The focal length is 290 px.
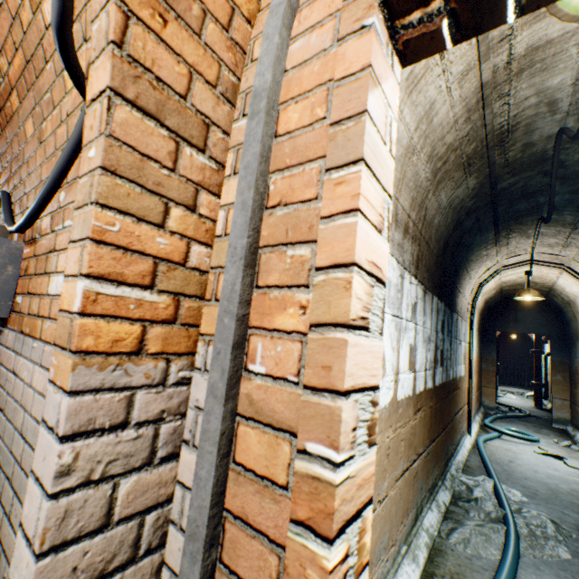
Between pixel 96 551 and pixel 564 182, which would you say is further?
pixel 564 182

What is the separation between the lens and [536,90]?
177cm

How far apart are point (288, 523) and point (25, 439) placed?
3.82 ft

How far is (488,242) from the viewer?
378cm

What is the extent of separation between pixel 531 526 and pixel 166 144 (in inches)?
147

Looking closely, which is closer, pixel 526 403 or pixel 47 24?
pixel 47 24

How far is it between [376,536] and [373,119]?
1849 millimetres

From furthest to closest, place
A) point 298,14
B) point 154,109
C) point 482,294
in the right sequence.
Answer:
point 482,294 > point 298,14 > point 154,109

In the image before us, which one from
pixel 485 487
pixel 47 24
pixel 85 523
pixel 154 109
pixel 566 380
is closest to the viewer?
pixel 85 523

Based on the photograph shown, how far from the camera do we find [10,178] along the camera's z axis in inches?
72.6

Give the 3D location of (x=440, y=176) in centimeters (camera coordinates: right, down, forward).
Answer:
(110, -82, 211)

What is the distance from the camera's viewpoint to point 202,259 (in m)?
0.76

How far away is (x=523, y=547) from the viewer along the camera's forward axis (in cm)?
222

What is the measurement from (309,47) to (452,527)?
3.25 metres

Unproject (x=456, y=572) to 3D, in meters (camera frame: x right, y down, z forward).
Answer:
(1.11, 1.87, 1.92)

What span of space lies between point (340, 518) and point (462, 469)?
422 centimetres

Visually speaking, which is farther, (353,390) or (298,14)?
(298,14)

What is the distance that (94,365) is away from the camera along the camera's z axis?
22.2 inches

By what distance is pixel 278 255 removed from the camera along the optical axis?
26.5 inches

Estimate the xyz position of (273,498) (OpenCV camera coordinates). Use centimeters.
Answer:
(-3, 41, 56)

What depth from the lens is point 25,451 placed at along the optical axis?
1.08 meters

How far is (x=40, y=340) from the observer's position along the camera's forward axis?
1194 millimetres

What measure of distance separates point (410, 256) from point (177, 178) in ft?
5.52
